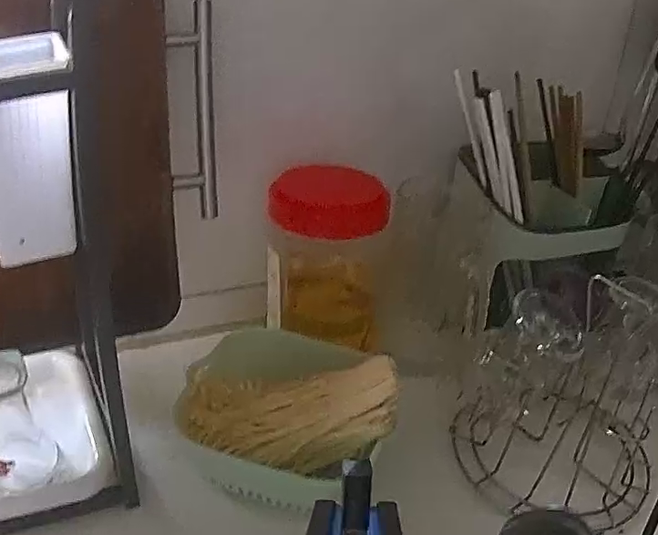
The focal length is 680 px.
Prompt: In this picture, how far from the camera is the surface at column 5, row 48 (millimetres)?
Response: 316 millimetres.

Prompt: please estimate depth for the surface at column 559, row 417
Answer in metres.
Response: 0.559 metres.

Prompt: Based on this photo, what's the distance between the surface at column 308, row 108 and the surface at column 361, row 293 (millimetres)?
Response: 153 millimetres.

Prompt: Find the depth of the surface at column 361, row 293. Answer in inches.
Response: 21.2 inches.

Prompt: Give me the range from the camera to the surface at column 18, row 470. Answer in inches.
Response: 16.8 inches.

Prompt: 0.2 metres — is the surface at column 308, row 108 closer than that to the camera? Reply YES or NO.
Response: NO.

